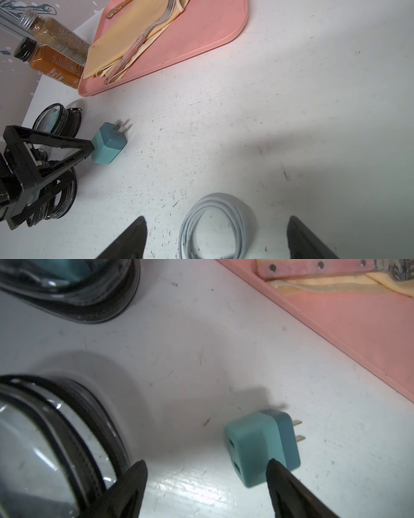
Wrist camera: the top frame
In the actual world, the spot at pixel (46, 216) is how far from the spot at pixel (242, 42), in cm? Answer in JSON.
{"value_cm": 38.8}
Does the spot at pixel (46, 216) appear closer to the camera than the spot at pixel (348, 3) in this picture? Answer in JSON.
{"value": false}
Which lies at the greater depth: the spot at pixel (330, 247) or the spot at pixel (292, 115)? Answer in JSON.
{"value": "spot at pixel (292, 115)"}
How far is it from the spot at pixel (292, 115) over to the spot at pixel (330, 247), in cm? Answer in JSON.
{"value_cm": 10.1}
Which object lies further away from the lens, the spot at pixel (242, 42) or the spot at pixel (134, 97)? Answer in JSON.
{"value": "spot at pixel (134, 97)"}
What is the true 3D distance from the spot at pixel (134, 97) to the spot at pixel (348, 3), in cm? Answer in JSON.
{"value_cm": 30.6}
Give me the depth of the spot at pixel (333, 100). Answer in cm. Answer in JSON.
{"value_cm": 14.0}
